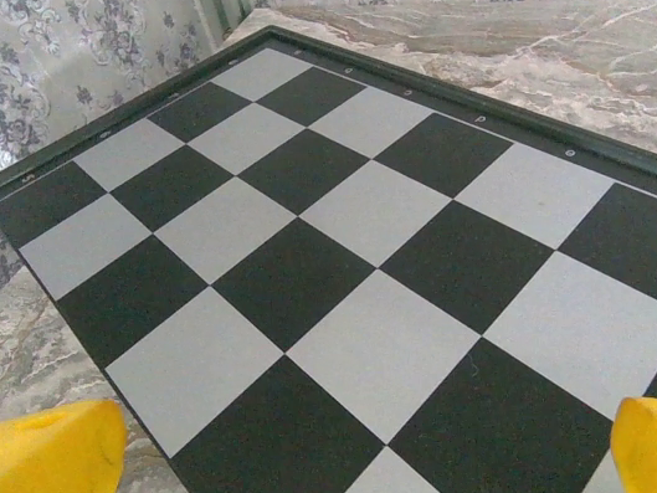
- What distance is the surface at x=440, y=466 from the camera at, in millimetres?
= 113
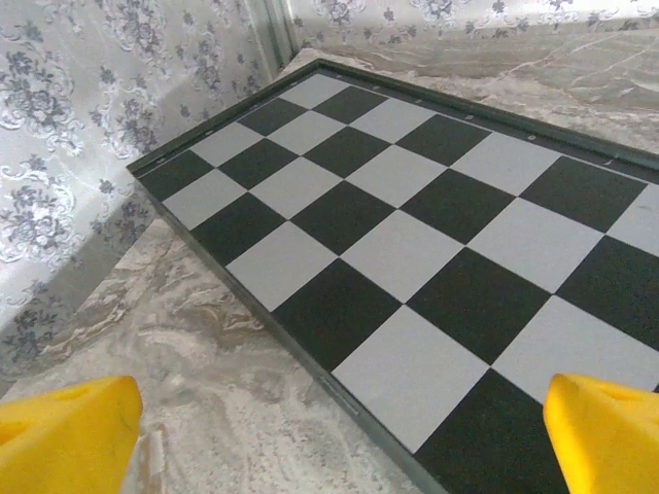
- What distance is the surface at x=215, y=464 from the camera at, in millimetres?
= 174
